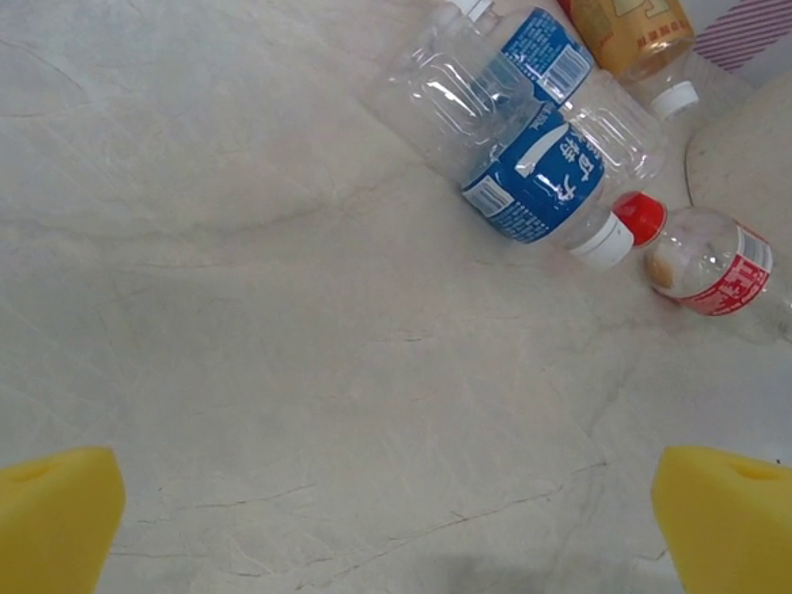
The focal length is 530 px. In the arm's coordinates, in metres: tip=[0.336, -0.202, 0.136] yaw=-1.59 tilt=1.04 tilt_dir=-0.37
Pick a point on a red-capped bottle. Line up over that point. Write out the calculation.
Red-capped bottle: at (709, 259)
Spot straight below the gripper: (214, 515)
Offset right in the picture ≈ 0.256 m
Offset up in the picture ≈ 0.142 m
Picture right, in the arm's axes = (cos(yaw), sin(yaw)) = (cos(-1.59), sin(-1.59)) = (-0.019, -1.000)
Picture up, in the arm's axes = (-sin(yaw), cos(yaw)) = (1.000, -0.019)
Move = offset right × picture right + offset up × picture up = 0.256 × (-0.019, -1.000) + 0.142 × (1.000, -0.019) = (0.137, -0.259) m
New position = tip + move = (0.336, -0.202) + (0.137, -0.259) = (0.473, -0.461) m
Distance to move = √(0.137² + (-0.259)²) = 0.293 m
Already lined up (within 0.02 m)? 0.293 ≥ 0.02, so no
